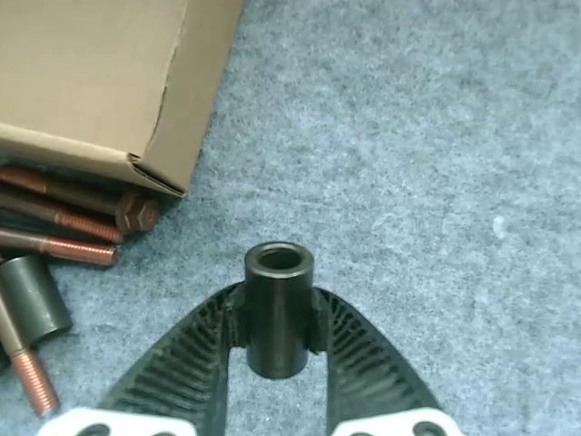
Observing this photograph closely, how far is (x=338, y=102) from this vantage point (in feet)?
0.594

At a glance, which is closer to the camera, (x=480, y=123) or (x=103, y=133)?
(x=103, y=133)

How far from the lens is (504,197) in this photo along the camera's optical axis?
17.2cm

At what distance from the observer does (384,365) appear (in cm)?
9.1

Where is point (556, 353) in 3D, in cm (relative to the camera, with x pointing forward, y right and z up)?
(16.4, 10.2, -5.4)

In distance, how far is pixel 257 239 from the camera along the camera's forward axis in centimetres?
17.5

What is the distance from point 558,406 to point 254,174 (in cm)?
15.5

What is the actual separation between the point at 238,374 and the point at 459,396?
0.293 feet

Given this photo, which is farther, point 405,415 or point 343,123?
point 343,123

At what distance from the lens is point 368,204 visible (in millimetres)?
175

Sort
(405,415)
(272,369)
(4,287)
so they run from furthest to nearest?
(4,287)
(272,369)
(405,415)

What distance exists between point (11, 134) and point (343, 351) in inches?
4.77

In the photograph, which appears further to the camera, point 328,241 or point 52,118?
point 328,241

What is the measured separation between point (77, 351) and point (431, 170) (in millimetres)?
169

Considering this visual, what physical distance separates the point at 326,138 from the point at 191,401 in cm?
12.6

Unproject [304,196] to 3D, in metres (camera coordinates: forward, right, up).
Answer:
(0.177, 0.002, 0.009)

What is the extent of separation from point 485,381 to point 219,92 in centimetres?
16.6

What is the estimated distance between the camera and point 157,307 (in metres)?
0.174

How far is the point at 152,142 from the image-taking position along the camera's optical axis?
132 millimetres

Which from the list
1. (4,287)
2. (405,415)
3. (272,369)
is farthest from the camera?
(4,287)

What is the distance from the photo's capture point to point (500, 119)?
0.578 feet

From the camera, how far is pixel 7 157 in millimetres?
187

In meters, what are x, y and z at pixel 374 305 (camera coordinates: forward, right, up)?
(0.169, 0.030, -0.036)
